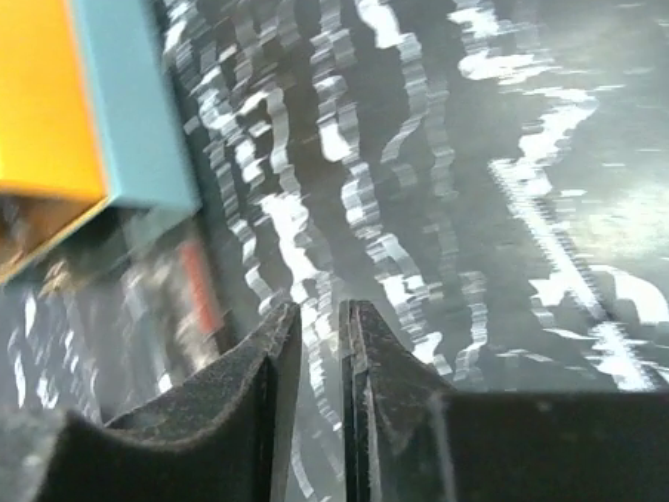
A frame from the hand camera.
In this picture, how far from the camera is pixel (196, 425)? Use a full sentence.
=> Measured from the camera, pixel (196, 425) is 7.1 centimeters away.
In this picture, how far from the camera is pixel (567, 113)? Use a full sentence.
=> Measured from the camera, pixel (567, 113) is 27.8 centimeters away.
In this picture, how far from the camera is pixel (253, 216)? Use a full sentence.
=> Measured from the camera, pixel (253, 216) is 39.5 centimeters away.
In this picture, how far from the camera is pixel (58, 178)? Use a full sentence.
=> Measured from the camera, pixel (58, 178) is 34.3 centimeters away.
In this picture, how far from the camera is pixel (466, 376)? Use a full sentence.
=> Measured from the camera, pixel (466, 376) is 30.3 centimeters away.
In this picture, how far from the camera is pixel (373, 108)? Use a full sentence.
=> Measured from the camera, pixel (373, 108) is 34.3 centimeters away.
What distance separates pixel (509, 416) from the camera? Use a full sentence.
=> The camera is separated from pixel (509, 416) by 3.5 centimeters.
